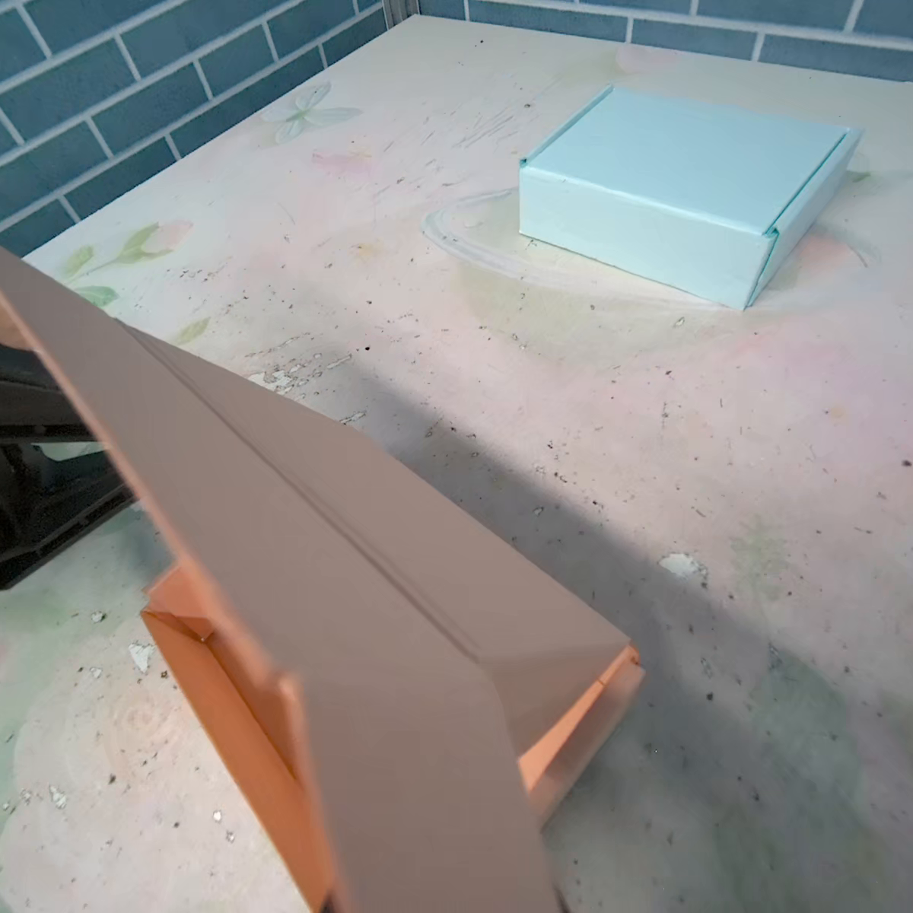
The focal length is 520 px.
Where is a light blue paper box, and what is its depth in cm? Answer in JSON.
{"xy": [681, 188], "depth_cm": 27.7}
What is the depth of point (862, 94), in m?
0.367
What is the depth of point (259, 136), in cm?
51.3
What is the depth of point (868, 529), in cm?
20.8
